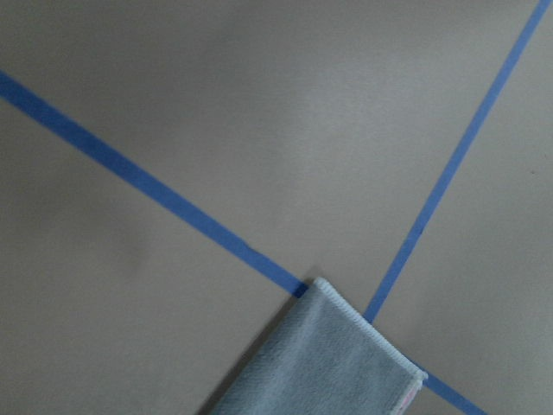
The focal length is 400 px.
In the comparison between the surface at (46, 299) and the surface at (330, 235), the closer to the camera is the surface at (46, 299).
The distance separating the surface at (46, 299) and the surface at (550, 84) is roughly 15.3 inches.
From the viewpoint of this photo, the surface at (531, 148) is 12.6 inches away.
